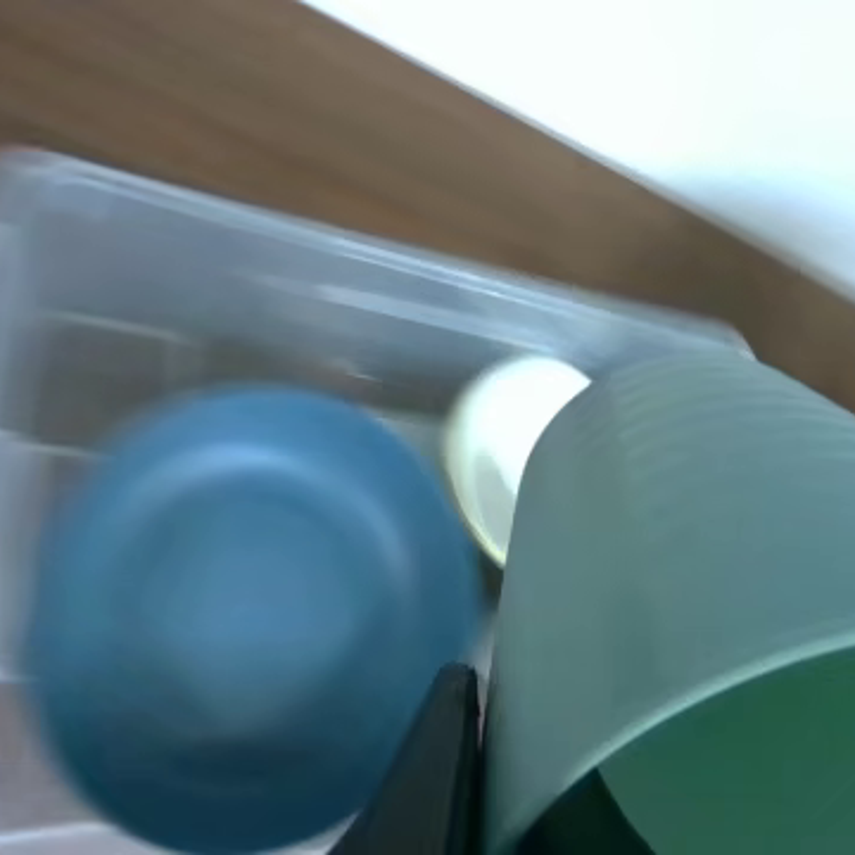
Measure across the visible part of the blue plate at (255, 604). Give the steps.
Physical size ≈ 19.9 cm
Edge pixels: (109, 815), (369, 418)
Size in pixels = √((369 - 109)² + (815 - 418)²) = 475 px
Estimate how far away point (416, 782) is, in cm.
6.5
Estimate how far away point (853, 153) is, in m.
0.57
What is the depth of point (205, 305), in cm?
37.6
